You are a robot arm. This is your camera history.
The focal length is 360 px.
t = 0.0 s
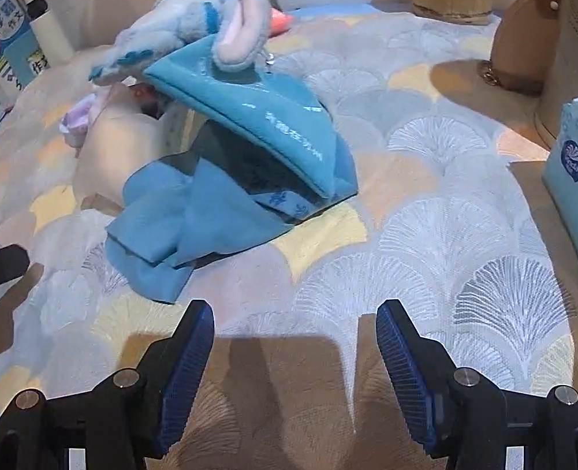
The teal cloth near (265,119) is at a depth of 5.2 inches.
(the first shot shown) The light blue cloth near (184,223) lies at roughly 5.9 inches from the camera.
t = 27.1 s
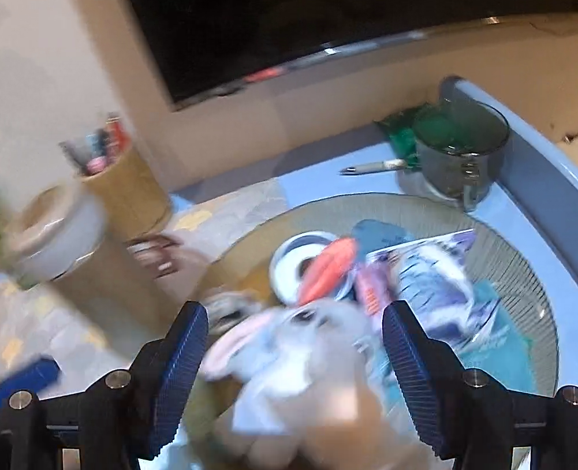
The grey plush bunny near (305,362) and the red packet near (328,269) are 3.1 inches apart.
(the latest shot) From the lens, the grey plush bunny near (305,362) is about 8.2 inches away.
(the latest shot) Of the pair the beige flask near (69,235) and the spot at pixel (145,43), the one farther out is the spot at pixel (145,43).
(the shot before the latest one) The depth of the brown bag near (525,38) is 6.5 inches.
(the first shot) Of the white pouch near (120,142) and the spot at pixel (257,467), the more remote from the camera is the white pouch near (120,142).
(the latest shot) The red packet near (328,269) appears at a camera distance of 10.4 inches.
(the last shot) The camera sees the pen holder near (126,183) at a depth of 15.6 inches.
